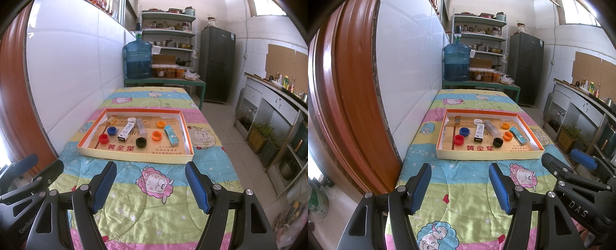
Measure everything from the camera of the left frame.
[request] Work out how far the quilt at (154, 202) is from the tray at (134, 154). Answer in centimeters.
[reply] 11 cm.
[request] what's the real distance the point at (144, 229) to the point at (186, 148)
Answer in centimeters.
[reply] 23 cm.
[request] Need the camera-distance difference: the point at (173, 80) minus the tray at (134, 154). Answer in centimeters.
[reply] 78 cm.
[request] Quick sanity check: the quilt at (154, 202) more than 10 cm out from the camera?
[reply] Yes.
[request] please estimate depth for the point at (195, 102)
Answer in centimeters.
[reply] 196 cm.
[request] Camera distance of the point at (161, 74) in centimeters?
[reply] 107 cm.
[request] Report the depth value at the point at (228, 219). Answer in centimeters.
[reply] 15 cm.
[request] Estimate depth: the point at (186, 148). Answer in centimeters.
[reply] 31 cm.
